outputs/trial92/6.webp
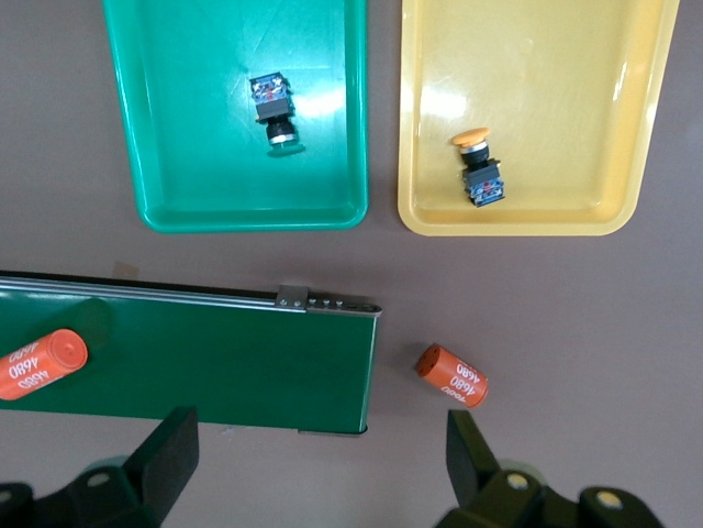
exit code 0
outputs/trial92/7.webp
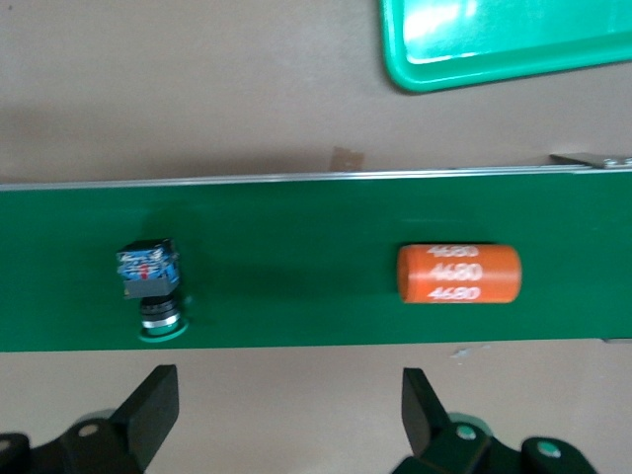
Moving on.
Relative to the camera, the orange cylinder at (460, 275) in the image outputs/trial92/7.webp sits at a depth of 0.28 m.
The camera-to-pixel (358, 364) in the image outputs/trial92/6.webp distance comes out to 0.48 m.
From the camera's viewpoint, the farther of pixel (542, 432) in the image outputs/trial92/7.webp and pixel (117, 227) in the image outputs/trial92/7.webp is pixel (542, 432) in the image outputs/trial92/7.webp.
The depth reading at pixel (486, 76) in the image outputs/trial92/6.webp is 0.45 m.
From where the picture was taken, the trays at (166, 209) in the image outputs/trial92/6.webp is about 0.48 m away.
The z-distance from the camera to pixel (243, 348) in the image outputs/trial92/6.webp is 0.47 m.
